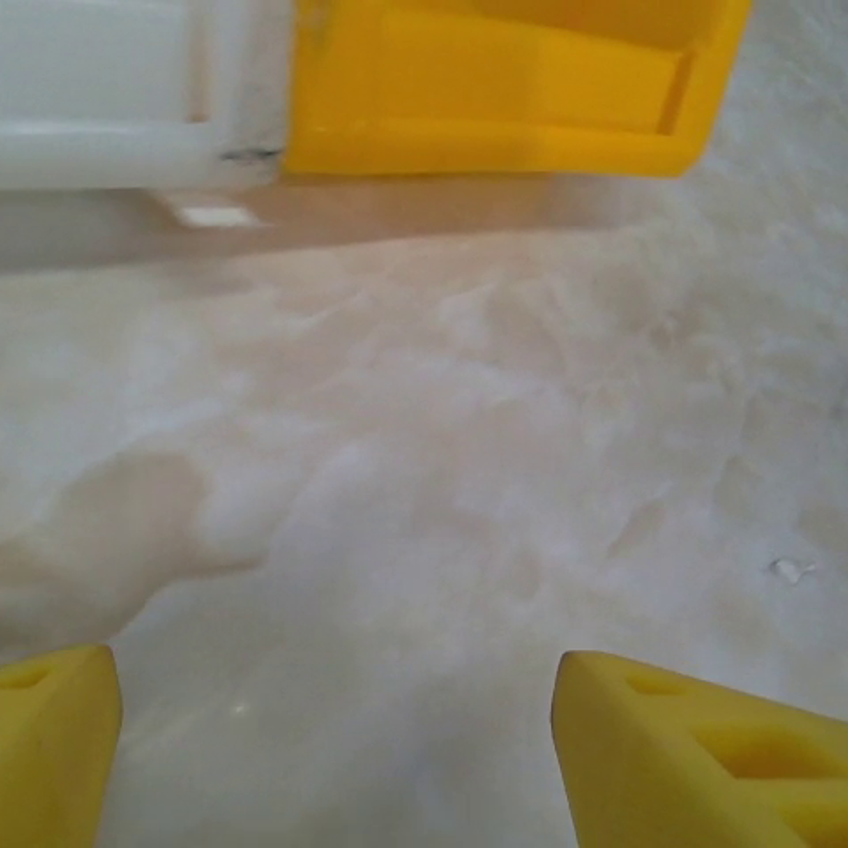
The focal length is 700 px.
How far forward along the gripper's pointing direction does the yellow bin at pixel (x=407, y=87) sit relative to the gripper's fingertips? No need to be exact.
About 7 cm along the axis.
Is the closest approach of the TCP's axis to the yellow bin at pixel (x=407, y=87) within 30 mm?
No
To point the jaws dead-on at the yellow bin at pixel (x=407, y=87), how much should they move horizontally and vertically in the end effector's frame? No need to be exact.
Go 1 cm right and 7 cm up.
